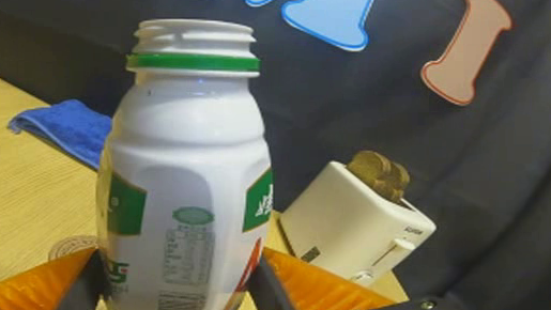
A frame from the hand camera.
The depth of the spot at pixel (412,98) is 576 mm.
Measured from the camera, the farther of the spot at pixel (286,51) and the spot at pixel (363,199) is the spot at pixel (286,51).
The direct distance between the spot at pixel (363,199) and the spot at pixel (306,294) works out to 310 mm.
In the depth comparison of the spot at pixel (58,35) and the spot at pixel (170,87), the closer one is the spot at pixel (170,87).
